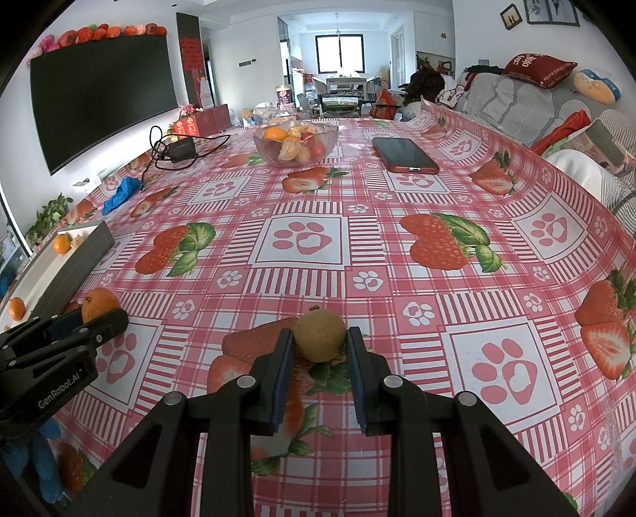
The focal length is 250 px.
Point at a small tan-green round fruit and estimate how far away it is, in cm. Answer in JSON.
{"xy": [318, 336], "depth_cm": 10.9}
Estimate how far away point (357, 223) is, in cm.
20.9
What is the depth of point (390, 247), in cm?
18.4
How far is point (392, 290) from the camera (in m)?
0.154
